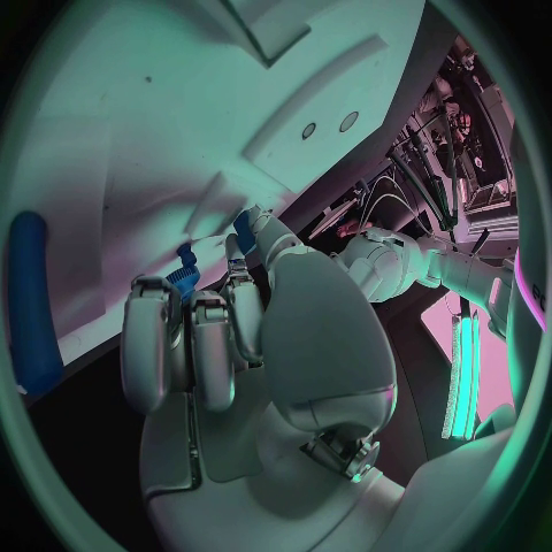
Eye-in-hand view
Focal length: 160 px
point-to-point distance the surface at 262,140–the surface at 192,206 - 0.057 meters
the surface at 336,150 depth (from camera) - 0.141 meters
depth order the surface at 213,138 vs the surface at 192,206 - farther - the surface at 192,206
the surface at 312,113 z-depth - 0.074 meters
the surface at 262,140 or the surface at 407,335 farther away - the surface at 407,335
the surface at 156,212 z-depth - 0.073 meters
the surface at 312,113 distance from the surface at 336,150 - 0.088 meters
